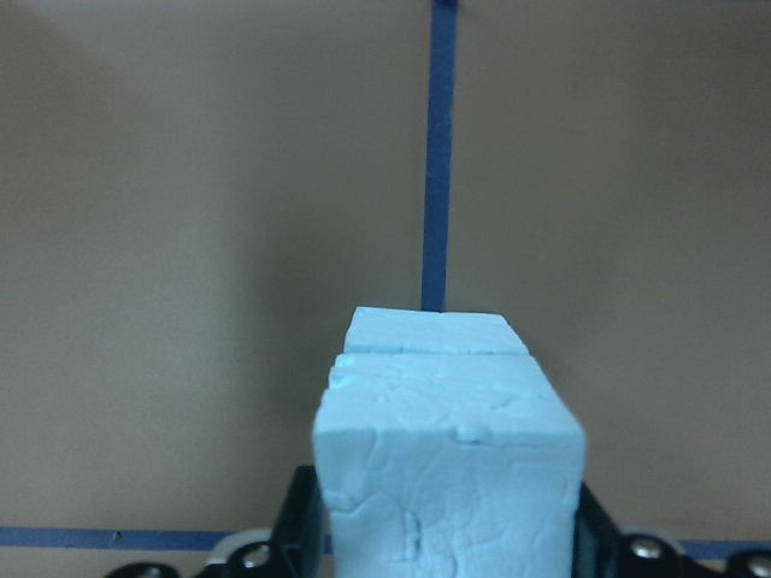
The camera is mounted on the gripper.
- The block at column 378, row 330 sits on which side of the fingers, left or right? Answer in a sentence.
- From the hand's current position, the block at column 378, row 330 is to the left.
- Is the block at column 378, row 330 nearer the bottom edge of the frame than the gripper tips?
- No.
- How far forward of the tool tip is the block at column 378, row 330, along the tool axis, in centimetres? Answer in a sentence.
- Measured along the approach axis, the fingertips are short of the block at column 378, row 330 by 4.5 centimetres.
